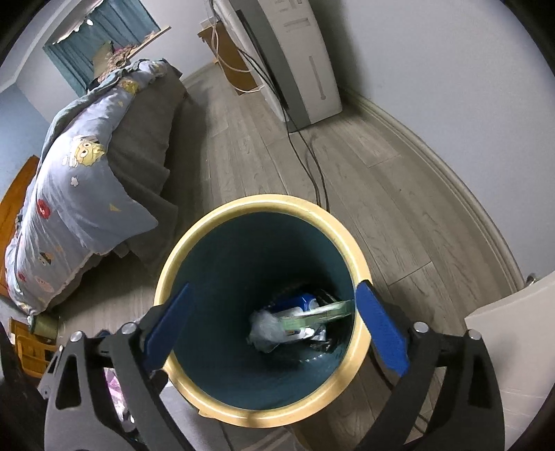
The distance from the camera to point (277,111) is 69.7 cm.
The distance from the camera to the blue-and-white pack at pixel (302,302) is 36.9 cm.
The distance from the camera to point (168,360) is 18.9 cm.
